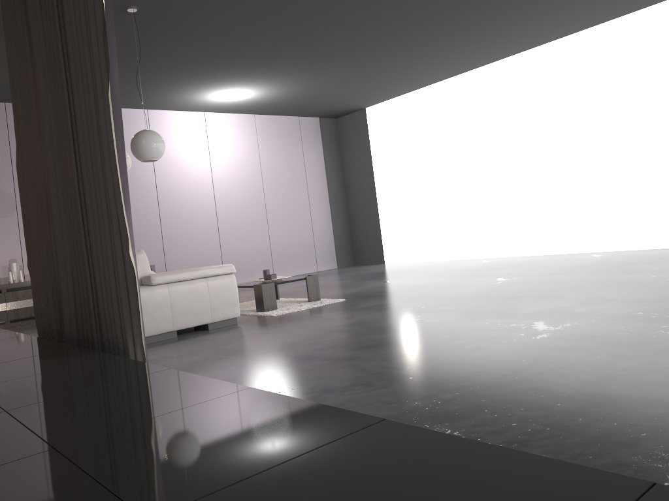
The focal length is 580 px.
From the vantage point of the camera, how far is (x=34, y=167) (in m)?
3.68

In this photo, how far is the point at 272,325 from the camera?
4.73 m

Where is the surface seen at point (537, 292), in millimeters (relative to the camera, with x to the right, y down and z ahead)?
(1674, 584, 4776)

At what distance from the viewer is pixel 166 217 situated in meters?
9.19

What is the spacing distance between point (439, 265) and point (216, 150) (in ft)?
13.8

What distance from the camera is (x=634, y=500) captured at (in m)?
0.74

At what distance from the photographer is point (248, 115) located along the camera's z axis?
34.0 ft

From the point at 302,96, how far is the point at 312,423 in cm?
875

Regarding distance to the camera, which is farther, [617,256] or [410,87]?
[410,87]

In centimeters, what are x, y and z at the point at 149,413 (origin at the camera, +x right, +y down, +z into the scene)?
(-46, 48, 144)

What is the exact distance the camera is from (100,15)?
8.52ft

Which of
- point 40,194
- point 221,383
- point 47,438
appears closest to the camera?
point 47,438

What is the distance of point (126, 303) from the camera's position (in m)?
2.66

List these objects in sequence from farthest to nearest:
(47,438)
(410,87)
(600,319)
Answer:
(410,87)
(600,319)
(47,438)

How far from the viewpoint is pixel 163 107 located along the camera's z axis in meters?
9.18

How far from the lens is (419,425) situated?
6.50ft

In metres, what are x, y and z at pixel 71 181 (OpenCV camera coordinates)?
(-1.44, -0.22, 3.16)

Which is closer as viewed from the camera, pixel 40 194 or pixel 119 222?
pixel 119 222

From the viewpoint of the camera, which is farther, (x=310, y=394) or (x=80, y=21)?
(x=80, y=21)

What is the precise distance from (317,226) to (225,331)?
646cm

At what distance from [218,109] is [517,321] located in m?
7.30

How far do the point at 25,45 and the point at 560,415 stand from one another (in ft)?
11.8

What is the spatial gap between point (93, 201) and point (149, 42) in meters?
4.02
